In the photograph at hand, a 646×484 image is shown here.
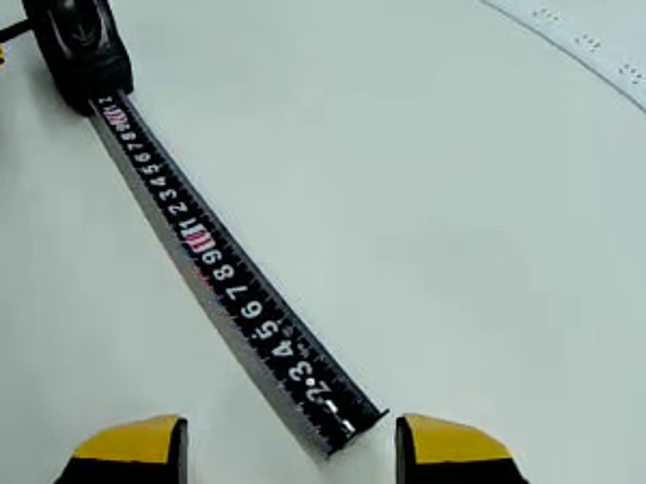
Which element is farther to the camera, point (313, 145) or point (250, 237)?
point (313, 145)

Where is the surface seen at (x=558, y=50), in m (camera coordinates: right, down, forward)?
(0.184, -0.143, 0.295)

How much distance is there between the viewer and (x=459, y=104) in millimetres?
253

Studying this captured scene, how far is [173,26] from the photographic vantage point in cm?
29.1

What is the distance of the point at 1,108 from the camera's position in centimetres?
24.7

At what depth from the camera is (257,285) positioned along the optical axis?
175 millimetres

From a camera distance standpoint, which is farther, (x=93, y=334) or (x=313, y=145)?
(x=313, y=145)

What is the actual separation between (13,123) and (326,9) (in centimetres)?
23.5

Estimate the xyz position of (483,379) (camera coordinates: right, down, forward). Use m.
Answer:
(0.065, 0.056, 0.171)

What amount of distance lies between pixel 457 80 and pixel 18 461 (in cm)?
31.0

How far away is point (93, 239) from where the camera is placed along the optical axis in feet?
0.65

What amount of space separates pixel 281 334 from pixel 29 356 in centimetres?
11.4

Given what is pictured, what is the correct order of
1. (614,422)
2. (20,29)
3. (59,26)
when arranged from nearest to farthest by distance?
(614,422)
(59,26)
(20,29)

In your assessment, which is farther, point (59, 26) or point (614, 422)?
point (59, 26)

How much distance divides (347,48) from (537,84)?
0.428ft

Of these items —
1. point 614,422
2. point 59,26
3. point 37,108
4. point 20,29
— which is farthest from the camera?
point 20,29

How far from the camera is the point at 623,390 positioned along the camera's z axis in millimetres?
166

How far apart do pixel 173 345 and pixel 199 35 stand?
0.22 metres

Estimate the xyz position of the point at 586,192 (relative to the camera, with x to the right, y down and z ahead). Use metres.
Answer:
(0.147, -0.025, 0.222)

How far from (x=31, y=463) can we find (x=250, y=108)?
211mm

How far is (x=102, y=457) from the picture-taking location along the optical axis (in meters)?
0.08

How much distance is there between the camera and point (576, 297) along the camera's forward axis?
0.623 ft

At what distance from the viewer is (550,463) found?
0.15 m
